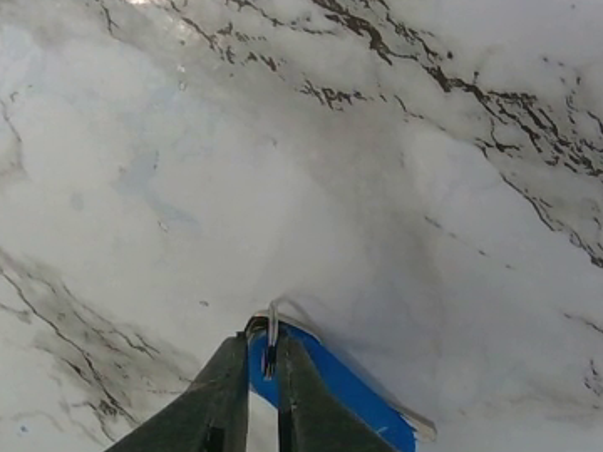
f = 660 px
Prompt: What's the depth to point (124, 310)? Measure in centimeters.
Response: Maybe 16.5 cm.

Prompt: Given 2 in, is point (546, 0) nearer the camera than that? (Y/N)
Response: N

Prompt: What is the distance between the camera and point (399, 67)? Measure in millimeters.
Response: It's roughly 127 mm from the lens.

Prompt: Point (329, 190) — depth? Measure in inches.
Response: Around 5.5 in.

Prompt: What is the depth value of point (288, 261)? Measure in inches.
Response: The camera is 5.8 in from point (288, 261).

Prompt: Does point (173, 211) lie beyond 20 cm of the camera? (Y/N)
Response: N

